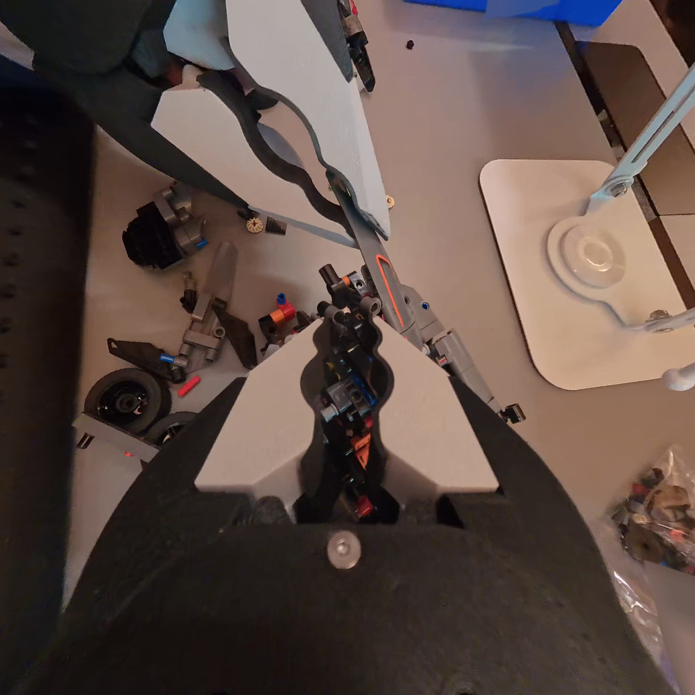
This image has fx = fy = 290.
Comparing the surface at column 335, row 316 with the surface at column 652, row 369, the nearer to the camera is the surface at column 335, row 316.
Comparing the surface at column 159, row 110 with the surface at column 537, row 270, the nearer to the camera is the surface at column 159, row 110.
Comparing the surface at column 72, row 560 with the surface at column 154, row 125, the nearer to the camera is the surface at column 154, row 125.
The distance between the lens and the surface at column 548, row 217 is 27.5 cm.
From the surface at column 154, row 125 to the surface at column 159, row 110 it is 0.5 cm.
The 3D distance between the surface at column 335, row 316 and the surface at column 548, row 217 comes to 25.9 cm.
